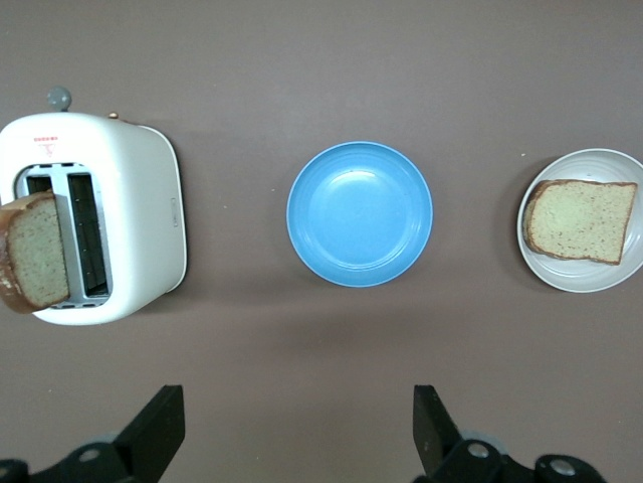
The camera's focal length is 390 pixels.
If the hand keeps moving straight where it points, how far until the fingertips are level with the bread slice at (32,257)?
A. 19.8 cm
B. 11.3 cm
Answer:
A. 19.8 cm
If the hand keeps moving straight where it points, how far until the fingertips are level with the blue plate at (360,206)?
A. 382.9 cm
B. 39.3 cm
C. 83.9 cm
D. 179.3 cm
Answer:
B. 39.3 cm
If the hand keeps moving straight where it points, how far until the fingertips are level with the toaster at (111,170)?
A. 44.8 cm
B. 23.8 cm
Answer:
B. 23.8 cm
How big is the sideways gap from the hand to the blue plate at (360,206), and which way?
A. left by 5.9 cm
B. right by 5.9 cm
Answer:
B. right by 5.9 cm
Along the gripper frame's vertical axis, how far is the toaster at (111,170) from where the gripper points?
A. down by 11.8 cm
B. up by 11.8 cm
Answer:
B. up by 11.8 cm
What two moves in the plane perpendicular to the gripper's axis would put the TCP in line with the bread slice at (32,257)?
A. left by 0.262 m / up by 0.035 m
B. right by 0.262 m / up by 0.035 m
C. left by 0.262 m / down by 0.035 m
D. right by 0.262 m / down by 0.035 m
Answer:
A. left by 0.262 m / up by 0.035 m
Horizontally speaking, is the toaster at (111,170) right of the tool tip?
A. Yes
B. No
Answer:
B. No
